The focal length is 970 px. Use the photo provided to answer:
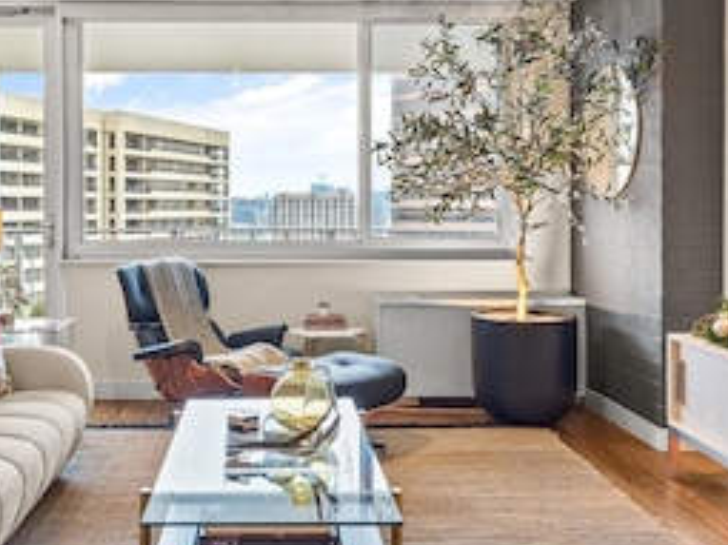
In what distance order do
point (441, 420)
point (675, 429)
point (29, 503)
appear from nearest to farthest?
point (29, 503)
point (675, 429)
point (441, 420)

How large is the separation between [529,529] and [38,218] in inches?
151

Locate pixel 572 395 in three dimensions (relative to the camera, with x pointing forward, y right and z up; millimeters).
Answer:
(5264, 1072, -633)

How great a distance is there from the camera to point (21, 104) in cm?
603

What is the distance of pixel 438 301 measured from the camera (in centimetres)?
584

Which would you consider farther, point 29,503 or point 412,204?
point 412,204

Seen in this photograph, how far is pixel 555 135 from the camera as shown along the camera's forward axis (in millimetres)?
5114

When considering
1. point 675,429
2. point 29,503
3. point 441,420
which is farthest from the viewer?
point 441,420

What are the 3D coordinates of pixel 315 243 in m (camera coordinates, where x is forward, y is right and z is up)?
(6.24, -0.32, 0.19)

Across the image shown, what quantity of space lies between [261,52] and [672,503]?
365cm

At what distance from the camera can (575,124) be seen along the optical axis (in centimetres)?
512

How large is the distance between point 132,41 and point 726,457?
4.17 meters

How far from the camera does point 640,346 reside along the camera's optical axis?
5.22m

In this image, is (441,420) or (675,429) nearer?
(675,429)

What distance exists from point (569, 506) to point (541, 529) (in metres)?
0.33

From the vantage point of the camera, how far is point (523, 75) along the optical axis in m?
6.03

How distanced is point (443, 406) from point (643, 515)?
2103mm

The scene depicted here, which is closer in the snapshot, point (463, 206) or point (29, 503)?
point (29, 503)

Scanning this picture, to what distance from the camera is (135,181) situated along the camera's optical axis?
611 centimetres

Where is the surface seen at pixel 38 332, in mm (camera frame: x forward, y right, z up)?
(5188, -1788, -328)

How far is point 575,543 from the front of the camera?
345cm

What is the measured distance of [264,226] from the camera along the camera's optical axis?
6232 mm

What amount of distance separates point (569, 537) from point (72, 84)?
13.4 feet
